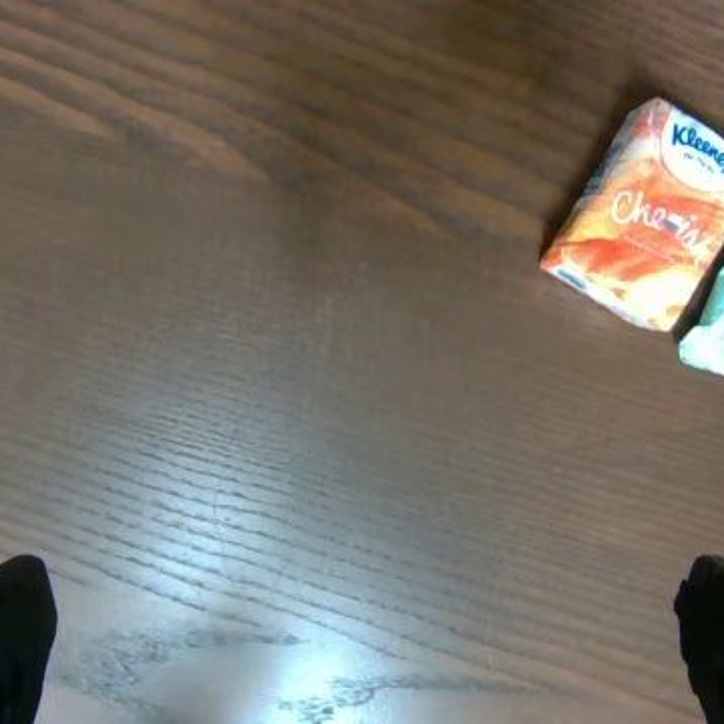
1. How wide is the orange Kleenex pack, so I know how far to open the claw, in inches?
The orange Kleenex pack: about 2.1 inches.
2. From the camera, how far is the orange Kleenex pack, in inches?
Maybe 9.4 inches.
